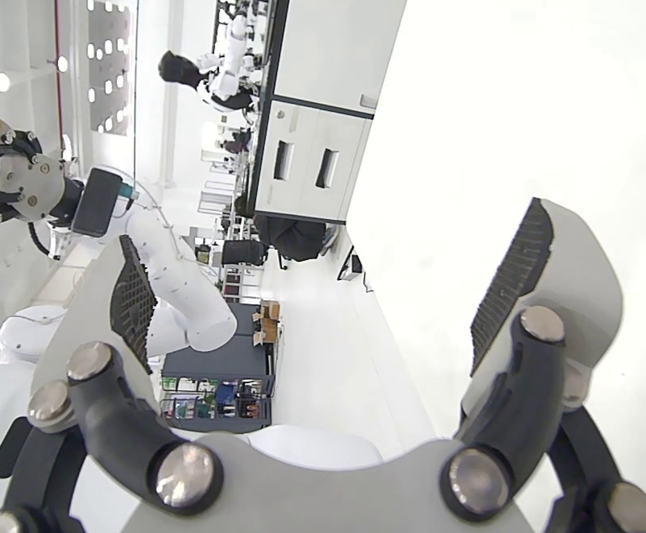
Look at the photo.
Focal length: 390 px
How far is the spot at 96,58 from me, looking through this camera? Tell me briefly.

The spot at 96,58 appears at a camera distance of 619.2cm.

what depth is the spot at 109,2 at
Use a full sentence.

The camera sees the spot at 109,2 at a depth of 590.1cm.

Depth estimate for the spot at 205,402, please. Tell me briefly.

Measured from the camera, the spot at 205,402 is 437.3cm away.

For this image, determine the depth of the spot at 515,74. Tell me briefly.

From the lens, the spot at 515,74 is about 37.4cm away.

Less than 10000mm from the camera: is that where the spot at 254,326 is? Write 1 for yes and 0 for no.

1

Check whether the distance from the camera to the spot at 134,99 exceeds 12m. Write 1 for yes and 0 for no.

0

